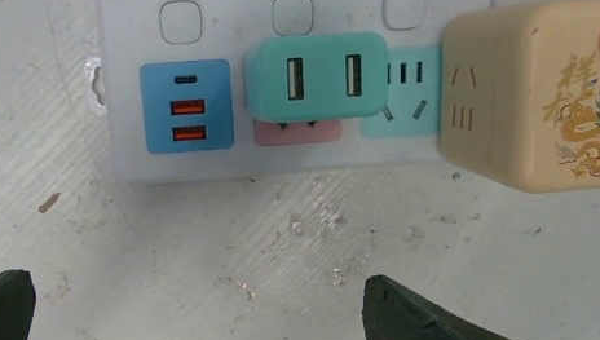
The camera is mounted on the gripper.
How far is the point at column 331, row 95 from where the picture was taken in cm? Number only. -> 17.7
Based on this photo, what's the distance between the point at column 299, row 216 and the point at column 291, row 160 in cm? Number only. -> 4.4
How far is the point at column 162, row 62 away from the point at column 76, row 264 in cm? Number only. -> 10.3
